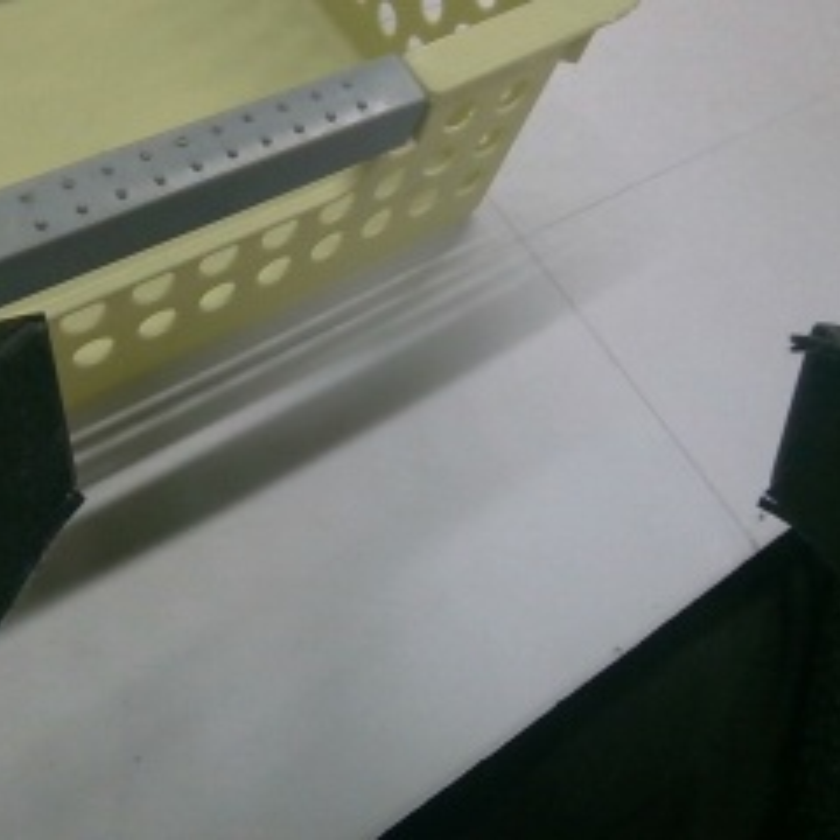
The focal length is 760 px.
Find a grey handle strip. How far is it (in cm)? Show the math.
Location: (85, 215)
Opposite edges: (172, 135), (202, 221)
Size in the image = √((202 − 172)² + (221 − 135)²) = 91 px
True size ≈ 1.3 cm
Depth = focal length × true size ÷ size in the image = 760 × 1.3 ÷ 91 = 10.9 cm
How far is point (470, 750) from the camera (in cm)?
16.2
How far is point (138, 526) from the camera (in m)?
0.169
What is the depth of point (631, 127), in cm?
24.7
